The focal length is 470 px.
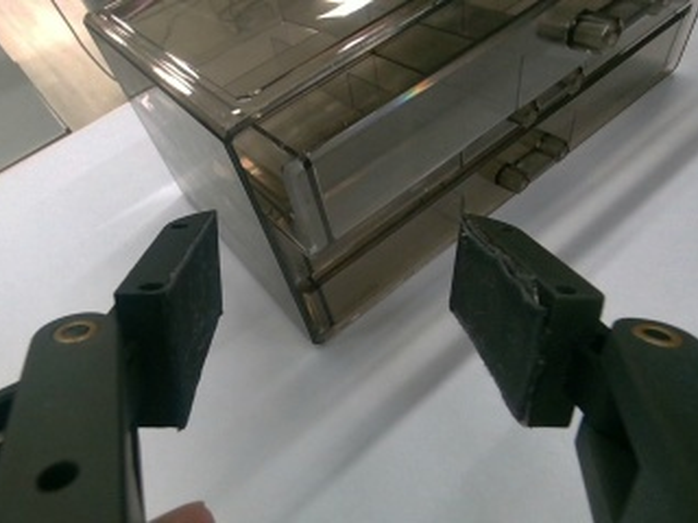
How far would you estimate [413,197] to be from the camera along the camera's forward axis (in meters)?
0.173

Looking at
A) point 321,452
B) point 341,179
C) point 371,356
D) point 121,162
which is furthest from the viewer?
point 121,162

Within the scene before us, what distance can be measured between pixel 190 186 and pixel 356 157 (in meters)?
0.125

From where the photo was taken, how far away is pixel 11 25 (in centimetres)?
224.4

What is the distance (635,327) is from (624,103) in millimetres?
209

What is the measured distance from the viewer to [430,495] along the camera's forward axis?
151 mm

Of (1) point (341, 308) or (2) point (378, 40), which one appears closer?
(2) point (378, 40)

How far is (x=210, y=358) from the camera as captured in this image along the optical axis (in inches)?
7.60

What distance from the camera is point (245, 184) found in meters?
0.118

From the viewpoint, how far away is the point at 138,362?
0.253 ft

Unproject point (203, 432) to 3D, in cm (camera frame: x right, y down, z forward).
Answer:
(-5.5, 6.5, 17.3)

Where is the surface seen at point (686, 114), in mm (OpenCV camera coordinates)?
(159, -70, 238)

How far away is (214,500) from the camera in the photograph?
15.8 cm

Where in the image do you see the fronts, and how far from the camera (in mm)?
[592, 29], 138 mm

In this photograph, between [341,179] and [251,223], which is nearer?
[341,179]

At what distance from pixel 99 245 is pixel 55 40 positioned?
2.401 metres

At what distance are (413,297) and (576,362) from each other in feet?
0.392

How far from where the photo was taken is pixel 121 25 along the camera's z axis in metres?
0.171
